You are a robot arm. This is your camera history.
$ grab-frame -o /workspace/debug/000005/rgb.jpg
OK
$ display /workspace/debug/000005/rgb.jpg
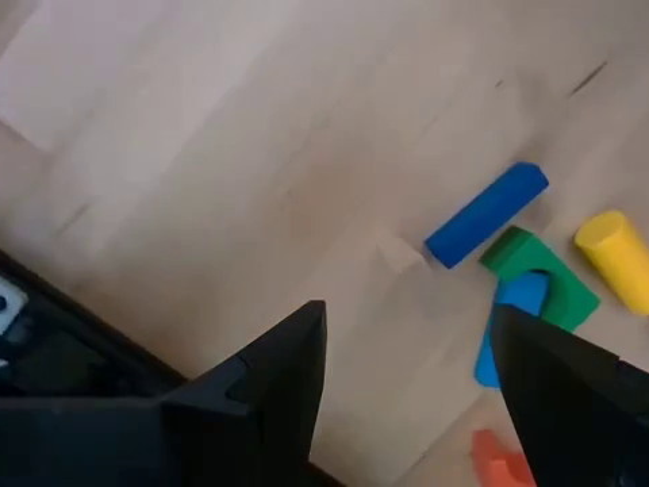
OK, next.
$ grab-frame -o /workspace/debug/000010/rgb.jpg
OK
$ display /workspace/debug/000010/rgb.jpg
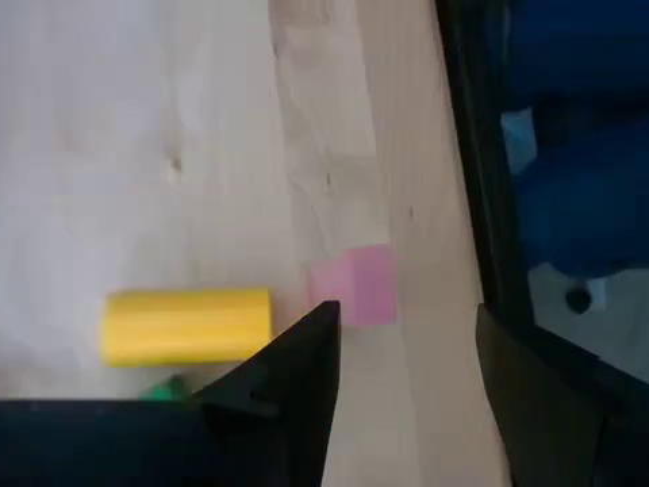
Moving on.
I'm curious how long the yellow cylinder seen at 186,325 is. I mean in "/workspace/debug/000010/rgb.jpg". 6.0 centimeters
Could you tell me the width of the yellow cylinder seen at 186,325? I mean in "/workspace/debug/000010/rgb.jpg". 2.8 centimeters
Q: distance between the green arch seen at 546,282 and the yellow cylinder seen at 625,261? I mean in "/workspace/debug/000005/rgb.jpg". 4.5 centimeters
